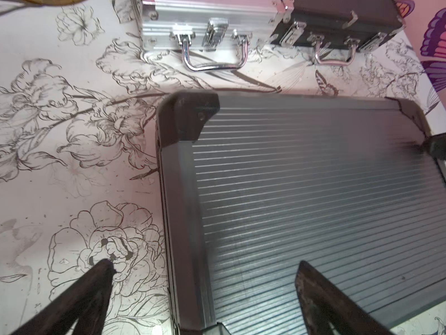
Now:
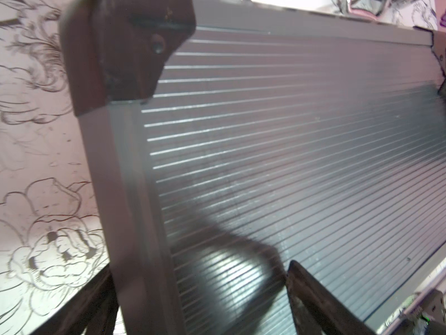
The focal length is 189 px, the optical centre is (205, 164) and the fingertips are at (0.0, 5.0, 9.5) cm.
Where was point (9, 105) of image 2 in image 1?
[84, 156]
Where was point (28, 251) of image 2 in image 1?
[89, 252]
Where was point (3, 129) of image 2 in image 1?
[80, 171]
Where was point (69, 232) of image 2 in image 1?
[115, 239]
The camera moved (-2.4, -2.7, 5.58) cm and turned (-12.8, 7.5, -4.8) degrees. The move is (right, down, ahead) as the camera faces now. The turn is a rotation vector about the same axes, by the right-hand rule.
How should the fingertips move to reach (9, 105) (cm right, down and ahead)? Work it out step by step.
Match in image 1: (84, 156)
Lens distortion: small
Corrected for the turn = (84, 156) rotated by (12.8, -7.5, 4.8) degrees = (42, 96)
Shift in x = 42 - 9 = 33 px
Pixels from centre = 42 - 205 = -163 px
Depth = (focal length · move right - pixels from centre · move ahead) / shift = (189 · (-2.4) - (-163) · 5.58) / 33 = (-453.6 - (-909.54)) / 33 = 455.94 / 33 = 13.8 cm
Right of the camera ≈ -14.3 cm
Down from the camera ≈ -4.0 cm
From the fingertips = (right, down, depth) - fingertips = (-14.3, -4.0, 13.8) - (0.0, 5.0, 9.5) = (-14.3, -9.0, 4.3) cm
Between the fingers? no
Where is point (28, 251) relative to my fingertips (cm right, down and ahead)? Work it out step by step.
Match in image 1: (89, 252)
Lens distortion: small
Corrected for the turn = (89, 252) rotated by (12.8, -7.5, 4.8) degrees = (56, 200)
Shift in y = 200 - 251 = -51 px
Pixels from centre = 200 - 164 = 36 px
Depth = (focal length · move down - pixels from centre · move ahead) / shift = (189 · (-2.7) - 36 · 5.58) / (-51) = (-510.3 - 200.88) / (-51) = -711.18 / (-51) = 13.9 cm
Right of the camera ≈ -13.0 cm
Down from the camera ≈ 6.1 cm
From the fingertips = (right, down, depth) - fingertips = (-13.0, 6.1, 13.9) - (0.0, 5.0, 9.5) = (-13.0, 1.1, 4.4) cm
Between the fingers? no
